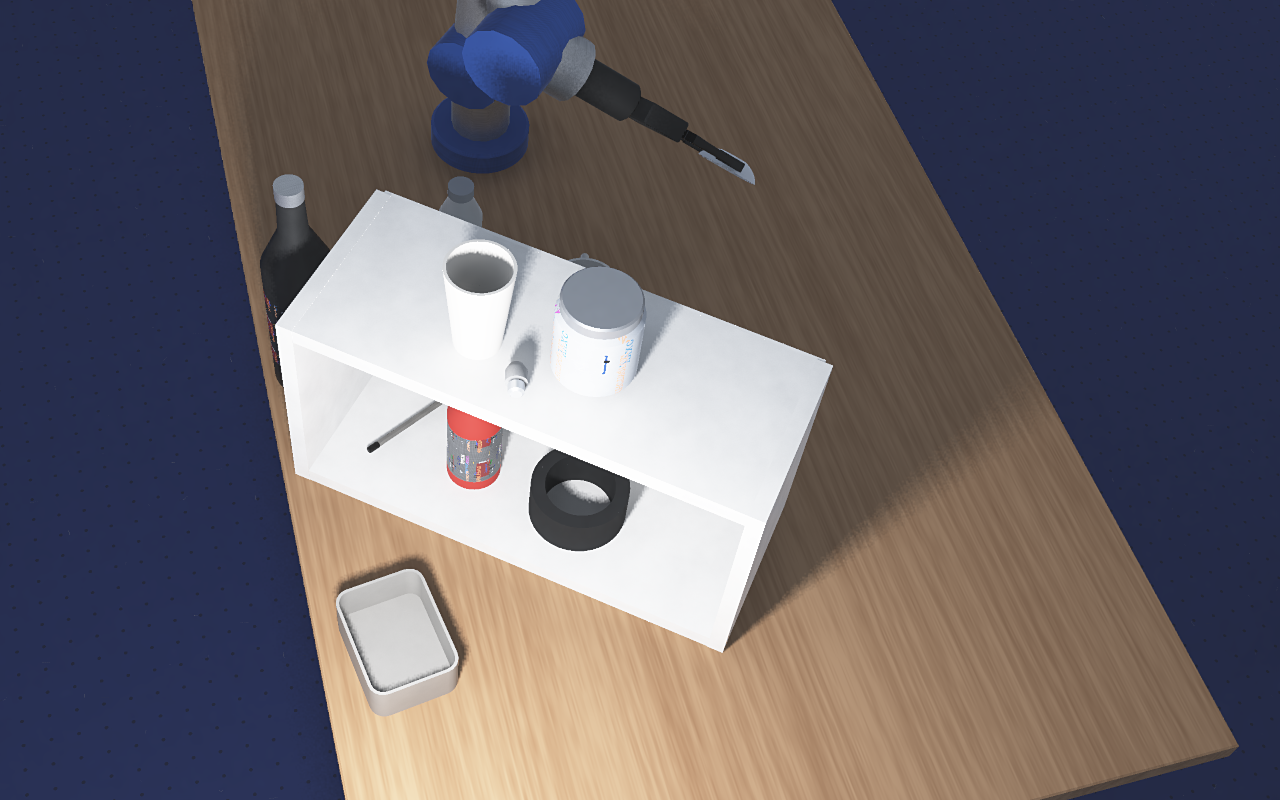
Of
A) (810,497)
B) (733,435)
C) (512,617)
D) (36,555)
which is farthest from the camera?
(36,555)

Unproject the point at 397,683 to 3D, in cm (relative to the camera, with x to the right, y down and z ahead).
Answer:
(-24.3, 28.5, 151.3)

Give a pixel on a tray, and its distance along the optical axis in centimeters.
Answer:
(397, 642), 153.9 centimeters

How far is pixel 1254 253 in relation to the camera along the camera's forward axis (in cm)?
323.2

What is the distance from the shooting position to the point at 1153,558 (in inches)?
107.82

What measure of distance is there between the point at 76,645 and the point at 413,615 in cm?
109.8

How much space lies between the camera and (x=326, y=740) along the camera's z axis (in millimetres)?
2366

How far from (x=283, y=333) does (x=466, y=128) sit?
1.843ft

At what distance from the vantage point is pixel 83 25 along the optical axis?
325.5cm

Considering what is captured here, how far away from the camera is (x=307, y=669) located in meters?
2.433

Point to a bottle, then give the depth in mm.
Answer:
[472, 450], 1579 mm

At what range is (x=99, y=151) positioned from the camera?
304.5cm

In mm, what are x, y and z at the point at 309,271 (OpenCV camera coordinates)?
(-341, -133, 1557)

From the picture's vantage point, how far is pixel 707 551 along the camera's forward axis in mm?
1627

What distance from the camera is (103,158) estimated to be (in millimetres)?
3035

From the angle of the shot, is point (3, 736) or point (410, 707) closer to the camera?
point (410, 707)

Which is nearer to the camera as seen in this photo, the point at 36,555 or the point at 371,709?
the point at 371,709

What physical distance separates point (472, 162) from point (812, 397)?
67.1cm

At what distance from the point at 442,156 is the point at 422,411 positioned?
41.5 cm
